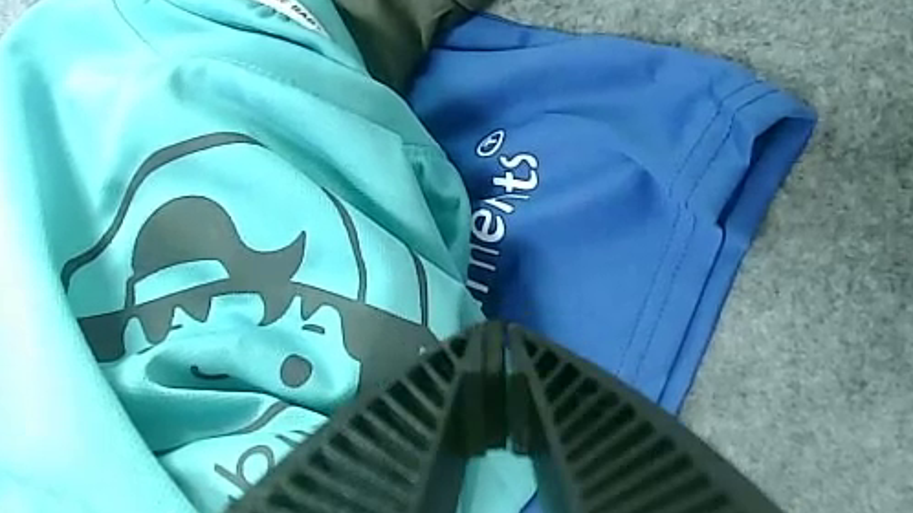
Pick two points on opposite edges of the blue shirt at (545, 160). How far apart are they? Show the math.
Real span ≈ 13.6 cm
Edges: (411, 96), (743, 255)
Span in the image = √((743 − 411)² + (255 − 96)²) = 368 px
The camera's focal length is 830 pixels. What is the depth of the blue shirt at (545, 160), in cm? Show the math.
Distance from the camera = focal length × real span / span in the image = 830 × 13.6 / 368 = 30.7 cm
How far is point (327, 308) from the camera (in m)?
0.25
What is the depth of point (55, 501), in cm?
21.4
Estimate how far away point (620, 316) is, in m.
0.29
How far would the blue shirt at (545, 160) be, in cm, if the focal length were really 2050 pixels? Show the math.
Distance from the camera = focal length × real span / span in the image = 2050 × 13.6 / 368 = 75.8 cm
